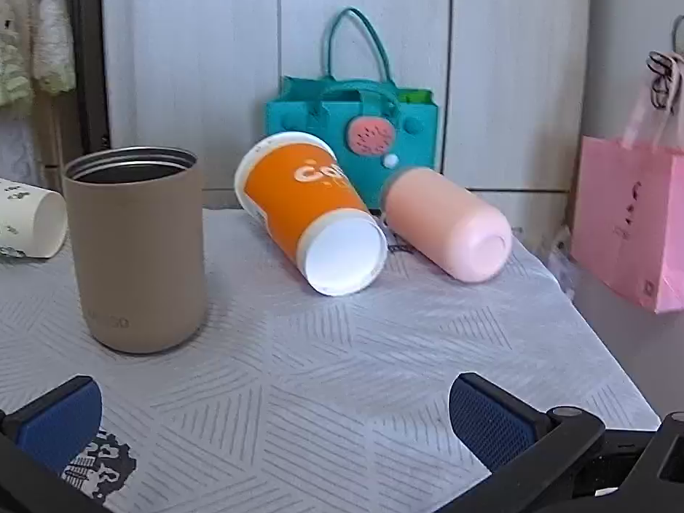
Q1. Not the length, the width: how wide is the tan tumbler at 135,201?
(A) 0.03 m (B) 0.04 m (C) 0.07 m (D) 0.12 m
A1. (C) 0.07 m

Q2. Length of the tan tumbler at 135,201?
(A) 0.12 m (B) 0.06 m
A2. (A) 0.12 m

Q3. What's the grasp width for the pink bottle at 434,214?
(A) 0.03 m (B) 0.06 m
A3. (B) 0.06 m

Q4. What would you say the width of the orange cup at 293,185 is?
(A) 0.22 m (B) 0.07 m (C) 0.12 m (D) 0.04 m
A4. (B) 0.07 m

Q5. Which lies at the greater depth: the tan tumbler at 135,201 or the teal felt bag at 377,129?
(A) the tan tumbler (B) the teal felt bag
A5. (B) the teal felt bag

